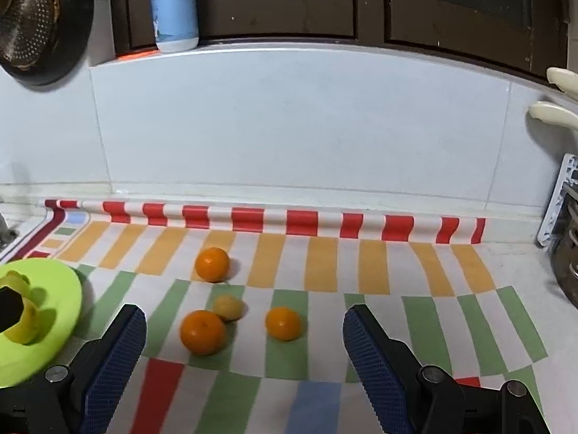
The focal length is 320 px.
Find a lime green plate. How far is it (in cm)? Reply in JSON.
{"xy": [3, 363], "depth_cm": 24.3}
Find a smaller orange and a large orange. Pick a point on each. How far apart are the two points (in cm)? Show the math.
Smaller orange: at (285, 325), depth: about 28.0 cm
Large orange: at (200, 330), depth: about 26.9 cm
Difference in the image plane: about 7.5 cm
Depth difference = 28.0 - 26.9 = 1.1 cm
Straight-line distance = sqrt(difference in the image plane^2 + depth difference^2) = sqrt(7.5^2 + 1.1^2) = 7.6 cm
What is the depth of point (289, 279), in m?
0.367
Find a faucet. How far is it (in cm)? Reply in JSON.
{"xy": [0, 231], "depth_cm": 46.0}
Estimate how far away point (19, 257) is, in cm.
41.8
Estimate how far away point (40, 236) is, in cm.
46.9
